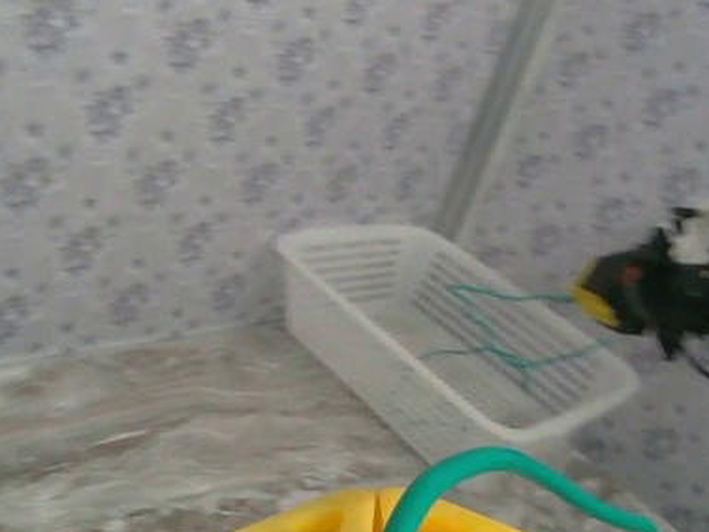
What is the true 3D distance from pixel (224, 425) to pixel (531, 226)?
458 mm.
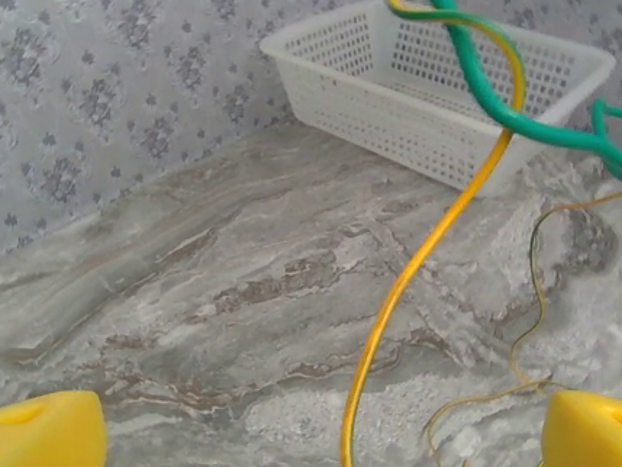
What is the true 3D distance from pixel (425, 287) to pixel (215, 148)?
335 mm.
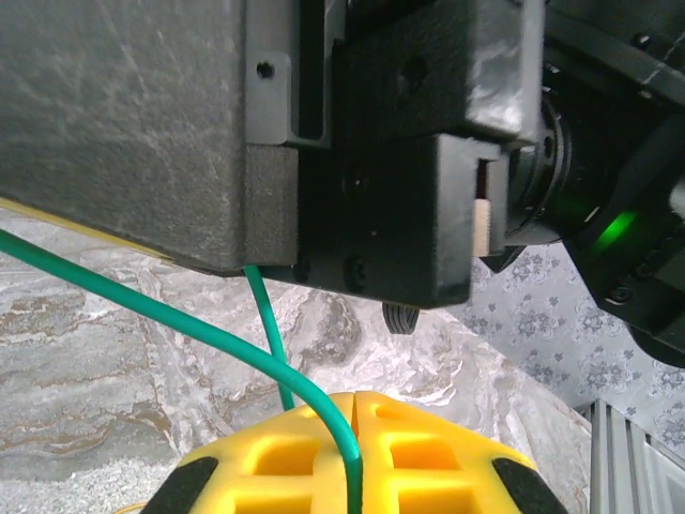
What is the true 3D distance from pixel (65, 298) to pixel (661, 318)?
401 mm.
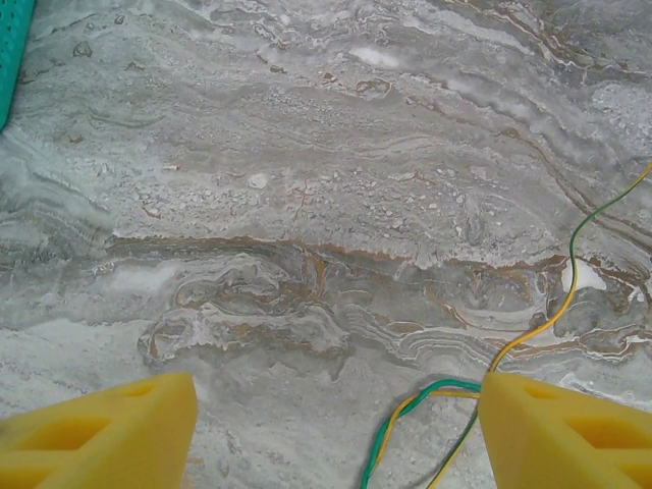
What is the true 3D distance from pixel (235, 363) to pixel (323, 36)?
215 mm.
